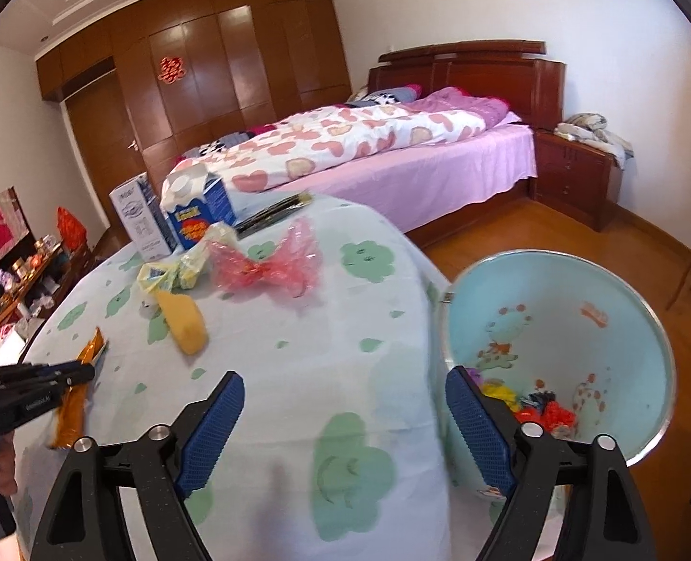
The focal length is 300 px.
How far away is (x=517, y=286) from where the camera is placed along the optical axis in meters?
0.280

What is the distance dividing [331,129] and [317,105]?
8.595 ft

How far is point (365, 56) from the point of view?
2774 millimetres

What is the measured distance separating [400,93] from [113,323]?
246.5 centimetres

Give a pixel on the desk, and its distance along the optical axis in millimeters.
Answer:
(345,314), 211 millimeters

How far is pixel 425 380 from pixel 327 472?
76 mm

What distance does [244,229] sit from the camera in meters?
0.372

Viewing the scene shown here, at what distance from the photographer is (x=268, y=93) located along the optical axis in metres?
2.885

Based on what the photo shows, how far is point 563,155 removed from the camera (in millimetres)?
1245

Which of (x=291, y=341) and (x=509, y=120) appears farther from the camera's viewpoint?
(x=509, y=120)

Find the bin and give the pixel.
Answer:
[632,314]

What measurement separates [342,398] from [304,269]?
119 mm

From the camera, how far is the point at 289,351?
19.5cm

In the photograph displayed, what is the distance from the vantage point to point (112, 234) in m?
2.912

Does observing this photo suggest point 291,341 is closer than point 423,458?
No

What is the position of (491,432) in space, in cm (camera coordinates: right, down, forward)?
(4.2, 4.3, 7.0)

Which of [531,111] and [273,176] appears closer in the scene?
[273,176]

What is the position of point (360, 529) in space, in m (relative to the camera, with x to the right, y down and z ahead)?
(0.008, 0.119, 0.105)

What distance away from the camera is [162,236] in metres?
0.376
